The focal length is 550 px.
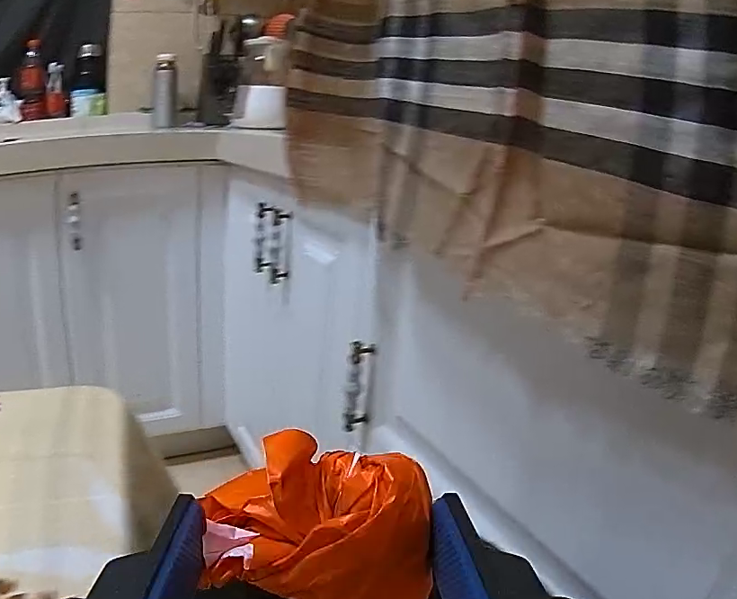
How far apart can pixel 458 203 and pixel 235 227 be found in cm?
75.0

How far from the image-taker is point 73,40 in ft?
4.399

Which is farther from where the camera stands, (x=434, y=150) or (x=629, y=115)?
(x=434, y=150)

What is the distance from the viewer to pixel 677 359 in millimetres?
270

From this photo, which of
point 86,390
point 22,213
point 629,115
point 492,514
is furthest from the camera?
point 22,213

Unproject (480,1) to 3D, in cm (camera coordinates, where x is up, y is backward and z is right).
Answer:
(22.2, -36.3, 8.6)

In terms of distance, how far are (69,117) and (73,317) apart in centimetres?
72.4

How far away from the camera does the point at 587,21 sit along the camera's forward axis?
0.947 ft

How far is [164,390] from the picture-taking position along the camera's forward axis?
1202mm

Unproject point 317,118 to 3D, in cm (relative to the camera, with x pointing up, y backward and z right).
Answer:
(18.4, -54.0, -4.8)

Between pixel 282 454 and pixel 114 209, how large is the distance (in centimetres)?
104.7

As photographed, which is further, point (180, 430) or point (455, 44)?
point (180, 430)

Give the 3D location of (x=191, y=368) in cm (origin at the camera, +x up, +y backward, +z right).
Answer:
(-15.3, -121.8, -40.4)

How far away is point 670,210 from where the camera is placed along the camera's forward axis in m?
0.264

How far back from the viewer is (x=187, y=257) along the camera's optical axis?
1.126 metres

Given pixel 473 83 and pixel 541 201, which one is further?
pixel 473 83

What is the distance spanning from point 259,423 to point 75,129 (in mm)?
1001

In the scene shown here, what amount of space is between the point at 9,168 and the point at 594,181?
98.9cm

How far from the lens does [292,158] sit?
0.536m

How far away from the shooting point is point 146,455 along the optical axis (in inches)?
14.22

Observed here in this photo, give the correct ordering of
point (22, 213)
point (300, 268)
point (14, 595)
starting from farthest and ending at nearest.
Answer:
point (22, 213) > point (300, 268) > point (14, 595)

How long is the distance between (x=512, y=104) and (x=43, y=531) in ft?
1.232

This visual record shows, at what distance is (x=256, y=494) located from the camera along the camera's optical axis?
0.369ft
